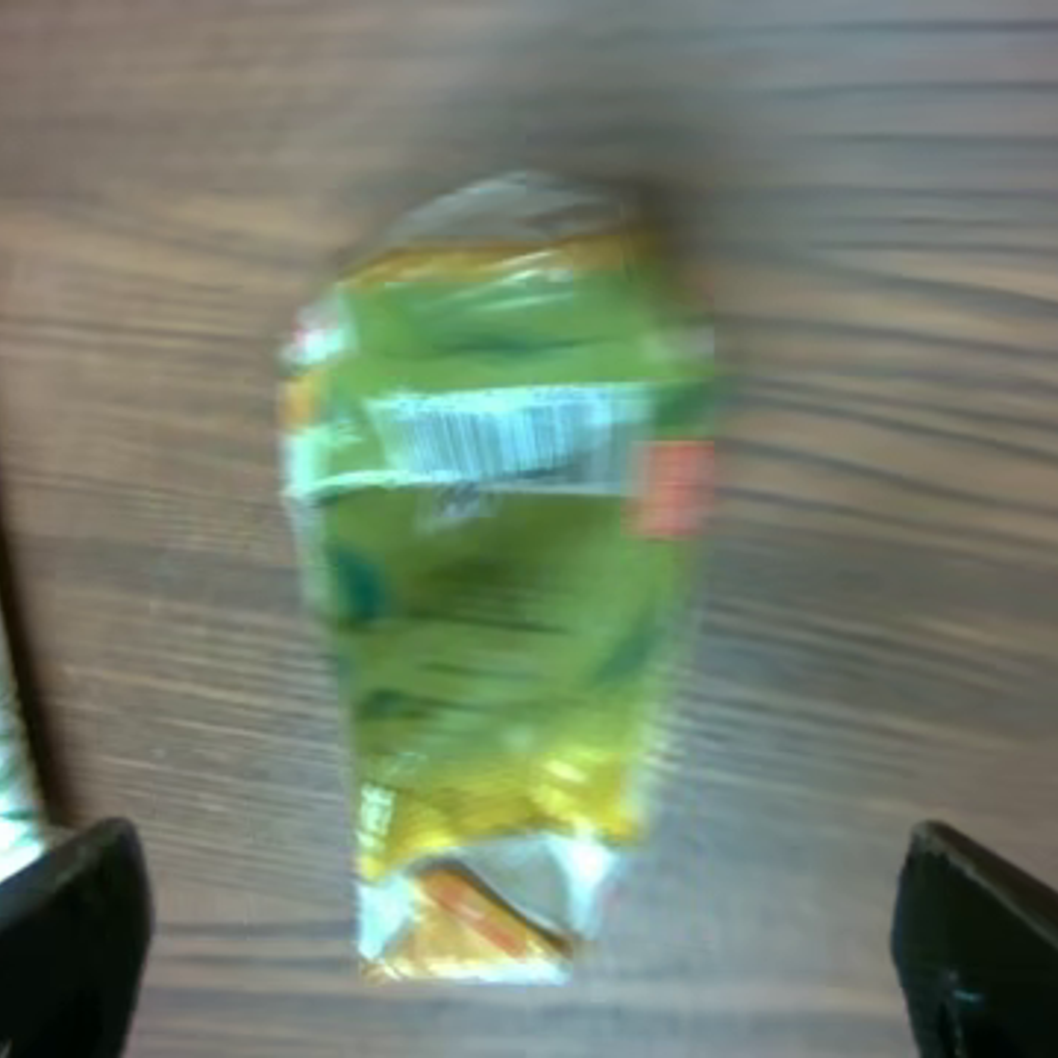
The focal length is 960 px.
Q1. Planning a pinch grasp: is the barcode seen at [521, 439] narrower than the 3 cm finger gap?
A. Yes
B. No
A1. A

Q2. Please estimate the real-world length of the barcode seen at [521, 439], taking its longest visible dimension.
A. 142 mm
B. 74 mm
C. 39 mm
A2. C

